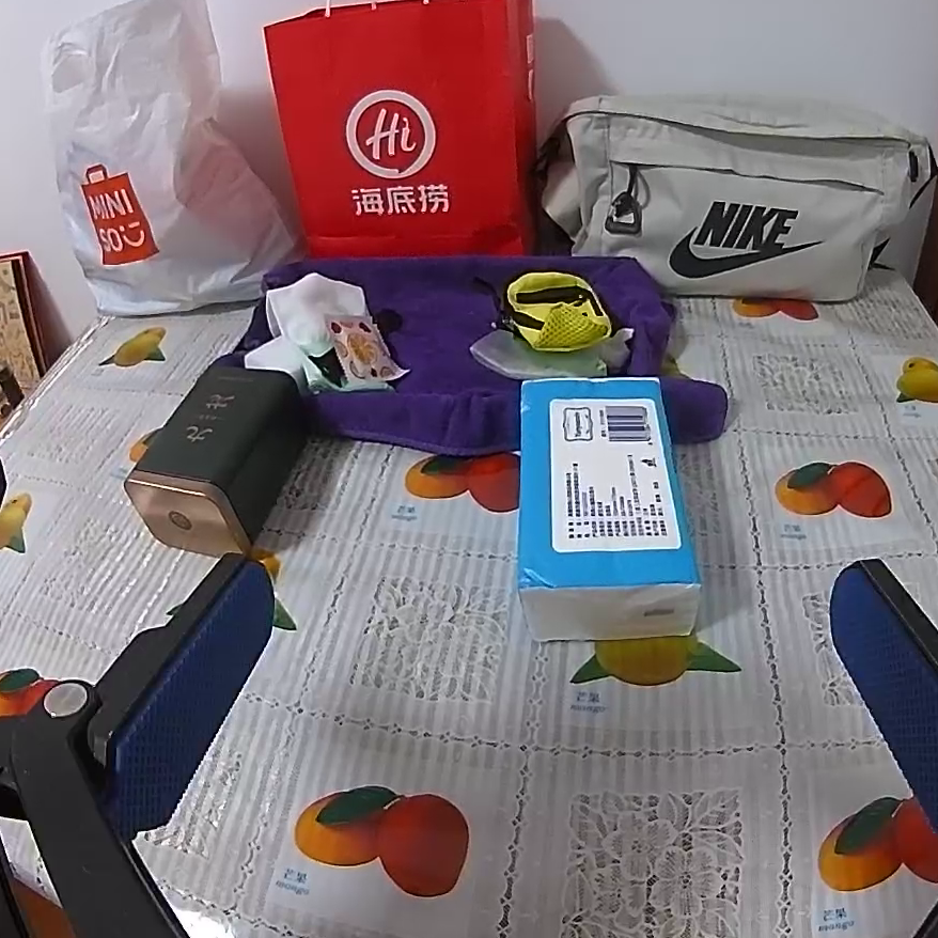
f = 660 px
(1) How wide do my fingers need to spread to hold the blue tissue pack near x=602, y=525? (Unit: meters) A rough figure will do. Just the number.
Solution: 0.08
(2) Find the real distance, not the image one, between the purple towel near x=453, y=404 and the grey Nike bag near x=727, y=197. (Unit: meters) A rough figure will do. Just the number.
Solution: 0.31
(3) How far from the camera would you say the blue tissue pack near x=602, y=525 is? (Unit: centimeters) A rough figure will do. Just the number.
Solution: 32
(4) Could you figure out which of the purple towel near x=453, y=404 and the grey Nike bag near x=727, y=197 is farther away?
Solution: grey Nike bag
